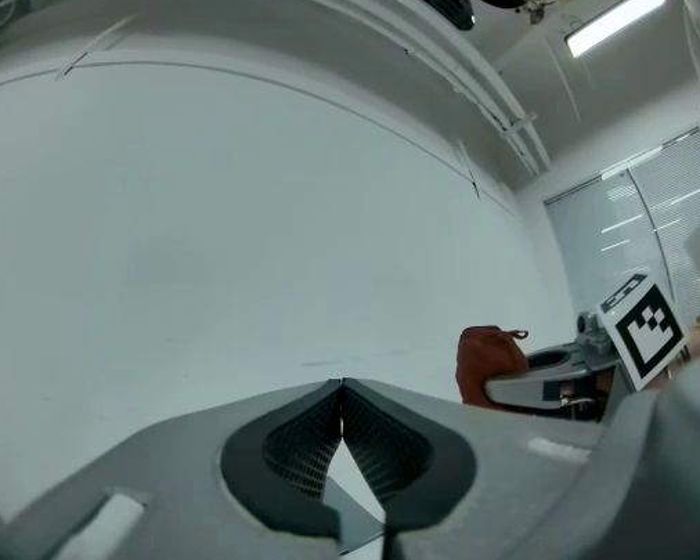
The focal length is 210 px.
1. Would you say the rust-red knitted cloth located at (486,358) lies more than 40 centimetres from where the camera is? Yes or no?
No
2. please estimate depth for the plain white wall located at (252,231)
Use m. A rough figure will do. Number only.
0.52
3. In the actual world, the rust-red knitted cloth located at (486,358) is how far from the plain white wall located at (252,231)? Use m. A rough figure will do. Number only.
0.56
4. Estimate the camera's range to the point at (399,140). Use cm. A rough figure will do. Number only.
103
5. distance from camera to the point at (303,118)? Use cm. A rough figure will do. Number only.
72
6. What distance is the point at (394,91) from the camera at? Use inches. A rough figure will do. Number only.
52
